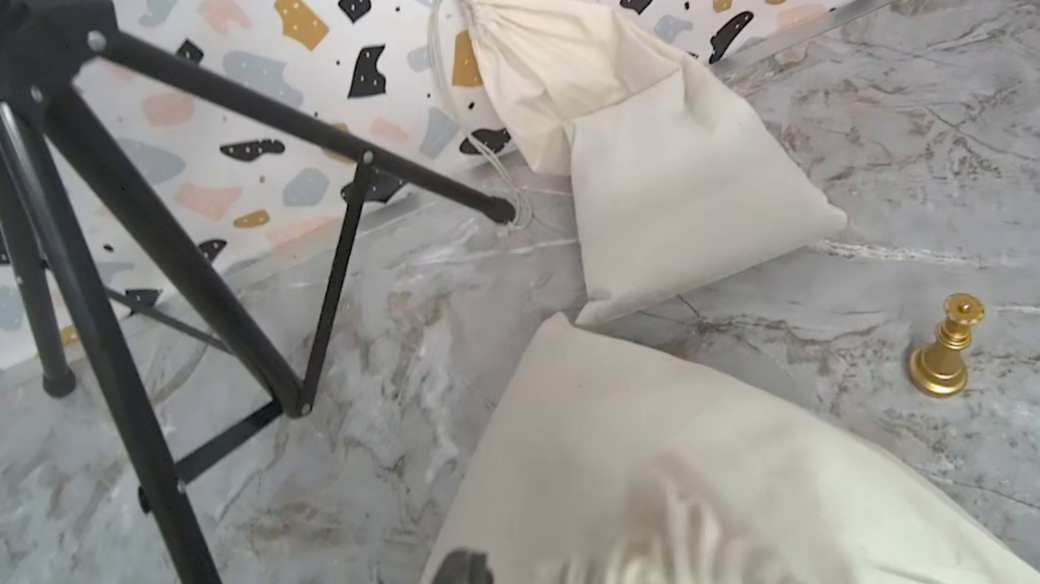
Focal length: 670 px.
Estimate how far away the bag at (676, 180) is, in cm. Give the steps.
Real size: about 19.2 cm
Opposite edges: (607, 6), (716, 280)
Size in pixels = sqrt((716 - 607)^2 + (280 - 6)^2) = 295 px
Distance from the camera = focal length * real size / size in pixels = 670 * 19.2 / 295 = 43.6 cm
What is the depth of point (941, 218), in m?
0.470
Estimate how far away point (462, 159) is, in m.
0.575
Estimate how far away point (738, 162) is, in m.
0.419
